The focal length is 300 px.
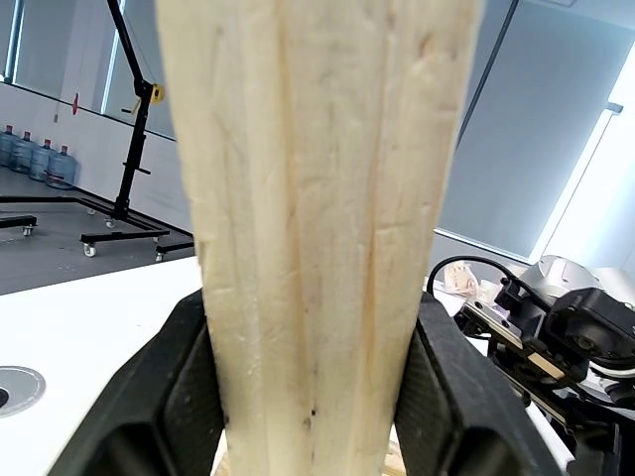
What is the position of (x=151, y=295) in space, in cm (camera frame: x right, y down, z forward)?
(-23.9, 5.0, 43.5)

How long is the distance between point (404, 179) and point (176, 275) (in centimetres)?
54.1

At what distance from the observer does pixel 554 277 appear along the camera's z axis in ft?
0.810

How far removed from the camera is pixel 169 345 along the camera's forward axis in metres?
0.061

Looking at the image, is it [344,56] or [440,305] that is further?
[440,305]

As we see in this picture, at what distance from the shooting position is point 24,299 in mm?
332

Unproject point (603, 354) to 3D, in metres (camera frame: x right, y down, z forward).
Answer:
(0.169, 0.056, 0.176)

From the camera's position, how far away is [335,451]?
2.89 inches

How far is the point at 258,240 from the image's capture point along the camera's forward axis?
0.054 m

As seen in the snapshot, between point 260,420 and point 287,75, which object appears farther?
point 260,420

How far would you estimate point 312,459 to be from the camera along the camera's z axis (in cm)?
7.4

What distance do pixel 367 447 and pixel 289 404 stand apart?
0.98 inches

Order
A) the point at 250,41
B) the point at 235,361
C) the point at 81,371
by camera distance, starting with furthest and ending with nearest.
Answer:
the point at 81,371 → the point at 235,361 → the point at 250,41

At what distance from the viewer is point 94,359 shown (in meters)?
0.290

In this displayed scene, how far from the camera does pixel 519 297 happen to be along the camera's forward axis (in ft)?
0.816

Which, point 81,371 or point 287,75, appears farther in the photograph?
point 81,371

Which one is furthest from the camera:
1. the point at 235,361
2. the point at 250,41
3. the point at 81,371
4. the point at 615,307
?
the point at 81,371

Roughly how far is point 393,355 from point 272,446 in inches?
1.46

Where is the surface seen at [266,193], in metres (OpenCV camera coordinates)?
(-0.009, -0.011, 0.051)

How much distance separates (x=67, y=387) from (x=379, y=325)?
0.307 meters

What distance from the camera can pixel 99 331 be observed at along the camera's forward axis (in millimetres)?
327

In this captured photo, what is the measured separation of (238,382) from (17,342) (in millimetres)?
337

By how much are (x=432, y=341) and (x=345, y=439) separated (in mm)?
33
